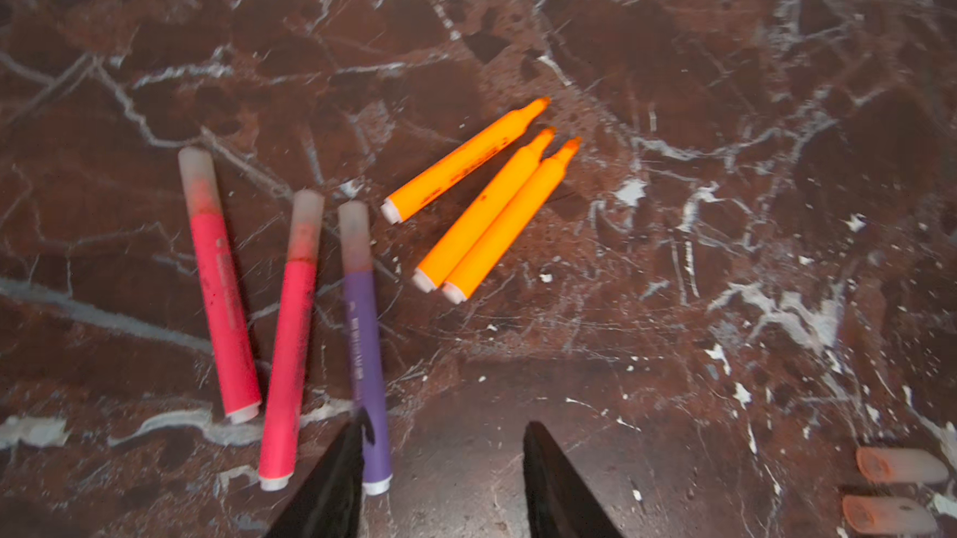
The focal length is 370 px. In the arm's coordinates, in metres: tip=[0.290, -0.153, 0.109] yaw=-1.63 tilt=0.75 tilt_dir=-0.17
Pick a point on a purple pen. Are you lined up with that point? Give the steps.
Purple pen: pixel (367, 352)
Going straight down, the gripper lands at: (420, 397)
Gap right in the picture: about -0.027 m
Gap up in the picture: about 0.021 m
Picture right, in the arm's axes = (cos(yaw), sin(yaw)) = (cos(-1.63), sin(-1.63)) = (-0.059, -0.998)
Picture up, in the arm's axes = (-sin(yaw), cos(yaw)) = (0.998, -0.059)
Move = gap right * picture right + gap up * picture up = -0.027 * (-0.059, -0.998) + 0.021 * (0.998, -0.059) = (0.023, 0.026) m
Target = tip + move = (0.290, -0.153) + (0.023, 0.026) = (0.313, -0.127) m
Distance to move = sqrt(0.023^2 + 0.026^2) = 0.035 m
Lined up (within 0.02 m)? 0.035 >= 0.02, so no
